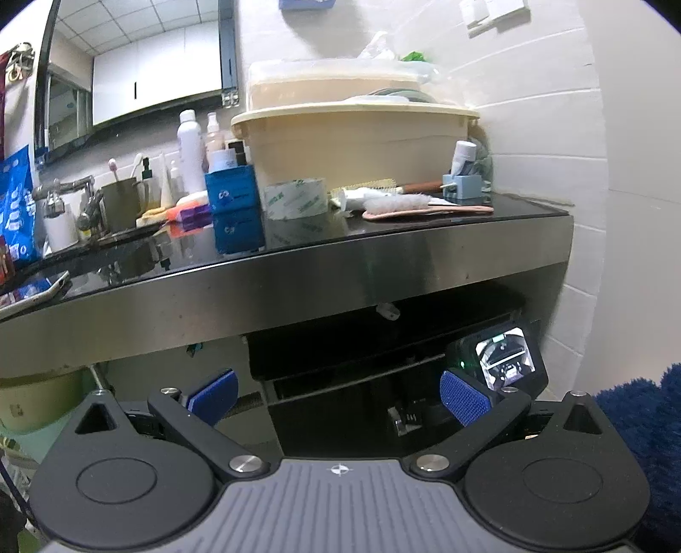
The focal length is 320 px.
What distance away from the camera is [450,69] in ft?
1.746

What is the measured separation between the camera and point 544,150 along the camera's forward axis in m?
0.393

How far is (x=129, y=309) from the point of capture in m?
0.245

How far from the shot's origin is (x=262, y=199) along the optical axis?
0.469m

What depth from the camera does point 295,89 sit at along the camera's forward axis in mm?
494

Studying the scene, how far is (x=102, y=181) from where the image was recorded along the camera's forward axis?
54.8cm

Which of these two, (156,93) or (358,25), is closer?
(156,93)

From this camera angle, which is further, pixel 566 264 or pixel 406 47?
pixel 406 47

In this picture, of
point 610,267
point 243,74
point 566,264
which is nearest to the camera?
point 610,267

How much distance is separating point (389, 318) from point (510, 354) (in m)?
0.239

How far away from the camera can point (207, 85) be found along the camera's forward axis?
0.585m

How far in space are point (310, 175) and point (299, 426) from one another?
0.378 meters

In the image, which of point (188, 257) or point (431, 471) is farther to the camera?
point (188, 257)

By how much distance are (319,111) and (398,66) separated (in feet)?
0.883

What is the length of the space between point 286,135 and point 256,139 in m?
0.046

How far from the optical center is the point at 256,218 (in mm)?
429

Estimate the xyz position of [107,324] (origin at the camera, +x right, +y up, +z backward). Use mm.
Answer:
(-224, -26, -242)

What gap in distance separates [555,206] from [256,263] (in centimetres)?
45.0

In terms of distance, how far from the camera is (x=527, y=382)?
23.1cm

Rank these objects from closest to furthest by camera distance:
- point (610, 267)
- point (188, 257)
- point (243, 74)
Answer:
point (188, 257) → point (610, 267) → point (243, 74)

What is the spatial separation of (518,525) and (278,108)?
48.2 cm

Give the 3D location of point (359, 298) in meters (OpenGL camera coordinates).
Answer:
(0.016, -0.001, -0.313)

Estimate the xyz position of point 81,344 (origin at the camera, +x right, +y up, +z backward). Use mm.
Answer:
(-263, -47, -238)
